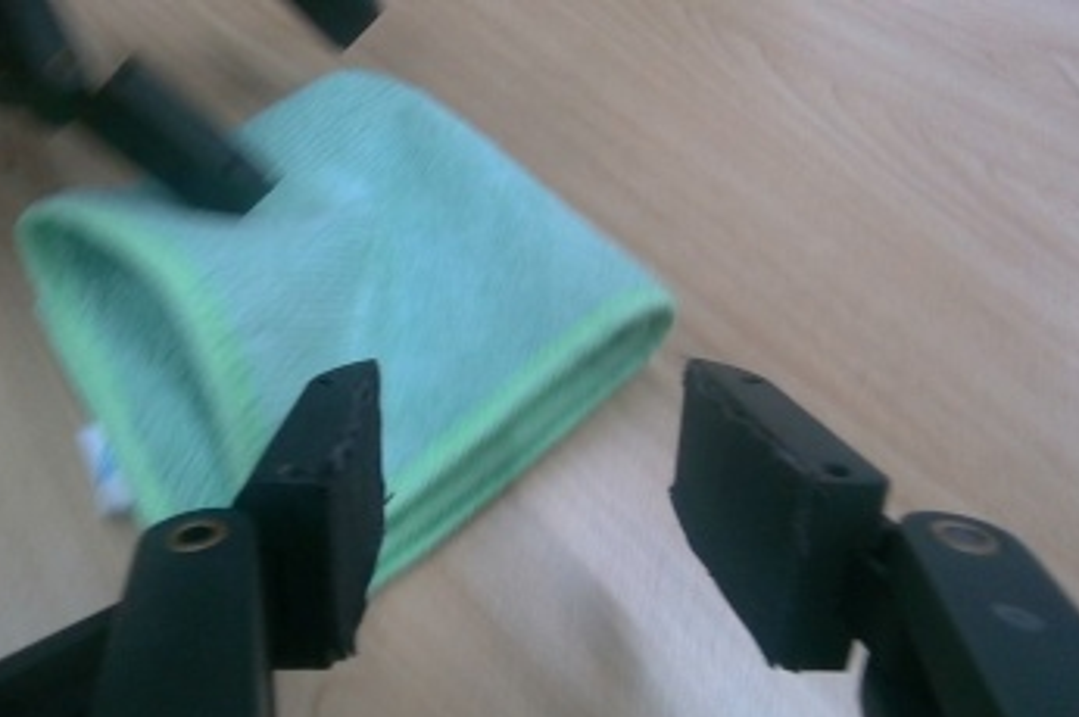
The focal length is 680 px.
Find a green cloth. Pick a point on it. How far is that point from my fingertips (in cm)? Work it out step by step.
Where the fingertips would meet: pixel (526, 413), depth ≈ 11.2 cm
Green cloth: pixel (413, 260), depth ≈ 17.6 cm
Ahead = object depth - fingertip depth = 17.6 - 11.2 = 6.4 cm
Right of the fingertips ≈ -2.4 cm
Down from the fingertips ≈ -3.6 cm
Total distance = √(ahead² + right² + down²) = √(6.4² + (-2.4)² + (-3.6)²) = 7.7 cm
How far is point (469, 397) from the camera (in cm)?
14.8
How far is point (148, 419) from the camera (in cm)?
14.4
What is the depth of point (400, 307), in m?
0.17
